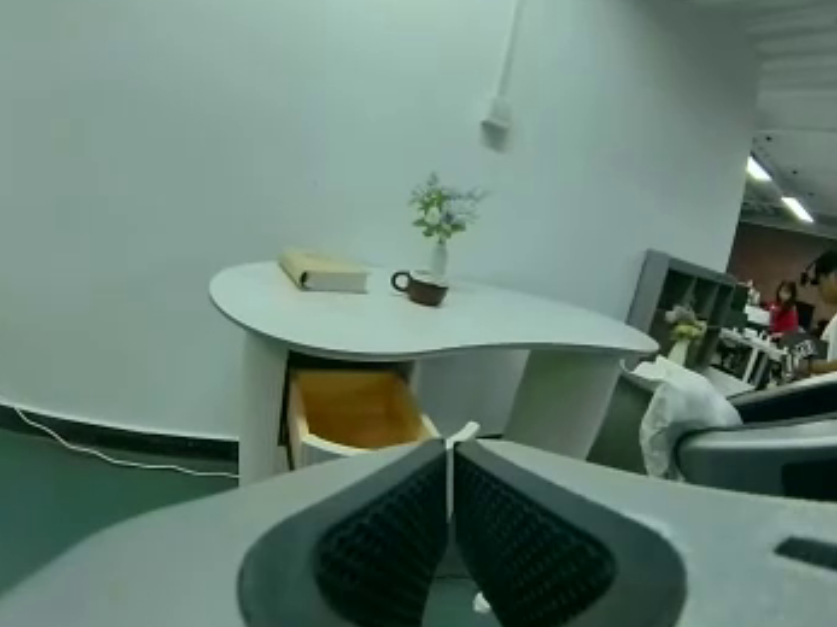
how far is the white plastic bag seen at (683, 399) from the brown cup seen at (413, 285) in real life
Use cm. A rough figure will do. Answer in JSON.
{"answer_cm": 73}
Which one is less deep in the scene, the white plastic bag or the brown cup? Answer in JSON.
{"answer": "white plastic bag"}
